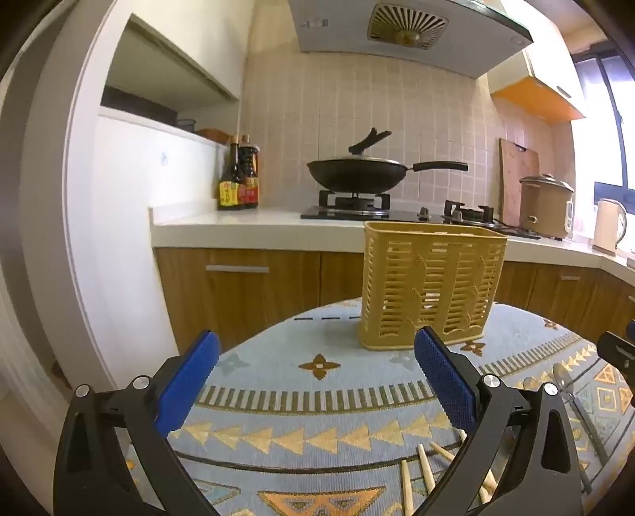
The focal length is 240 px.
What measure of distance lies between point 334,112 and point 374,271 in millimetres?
921

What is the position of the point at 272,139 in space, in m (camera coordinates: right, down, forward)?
(-0.190, -0.536, 0.947)

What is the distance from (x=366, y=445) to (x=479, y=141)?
4.173 feet

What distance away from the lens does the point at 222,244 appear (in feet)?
1.546

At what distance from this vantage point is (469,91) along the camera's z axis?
803mm

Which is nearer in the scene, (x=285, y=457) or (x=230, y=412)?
(x=285, y=457)

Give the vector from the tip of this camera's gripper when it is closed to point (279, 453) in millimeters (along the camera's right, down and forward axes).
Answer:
(-29, 114, 17)

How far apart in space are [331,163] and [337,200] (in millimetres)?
142

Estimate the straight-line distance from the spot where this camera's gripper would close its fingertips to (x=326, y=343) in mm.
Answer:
176

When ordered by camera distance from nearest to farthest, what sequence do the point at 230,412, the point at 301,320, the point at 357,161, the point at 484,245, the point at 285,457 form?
the point at 285,457 → the point at 230,412 → the point at 484,245 → the point at 301,320 → the point at 357,161

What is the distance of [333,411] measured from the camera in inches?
7.58

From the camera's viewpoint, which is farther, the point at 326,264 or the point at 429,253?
the point at 326,264

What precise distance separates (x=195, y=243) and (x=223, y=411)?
38.3 cm

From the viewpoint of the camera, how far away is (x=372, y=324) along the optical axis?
0.273 metres

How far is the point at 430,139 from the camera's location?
904mm

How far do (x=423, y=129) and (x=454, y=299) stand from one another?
0.955 metres

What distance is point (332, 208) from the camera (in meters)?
0.704

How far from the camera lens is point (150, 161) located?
430 millimetres

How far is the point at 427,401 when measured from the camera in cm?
19.1

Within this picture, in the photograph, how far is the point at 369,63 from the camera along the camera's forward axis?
0.816 meters

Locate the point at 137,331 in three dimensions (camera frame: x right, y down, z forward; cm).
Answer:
(-39.6, 14.9, 41.7)

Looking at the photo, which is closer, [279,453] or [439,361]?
[439,361]

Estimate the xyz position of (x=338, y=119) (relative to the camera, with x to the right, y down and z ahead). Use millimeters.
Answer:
(91, -615, 911)

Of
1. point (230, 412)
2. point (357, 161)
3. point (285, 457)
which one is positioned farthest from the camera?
point (357, 161)

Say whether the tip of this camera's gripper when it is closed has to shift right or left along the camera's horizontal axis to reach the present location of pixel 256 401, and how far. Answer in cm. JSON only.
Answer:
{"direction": "left", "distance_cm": 5.7}

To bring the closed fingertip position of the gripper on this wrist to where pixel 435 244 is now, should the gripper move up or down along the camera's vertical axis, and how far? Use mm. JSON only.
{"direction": "up", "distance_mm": 55}

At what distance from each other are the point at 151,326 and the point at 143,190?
0.316 m
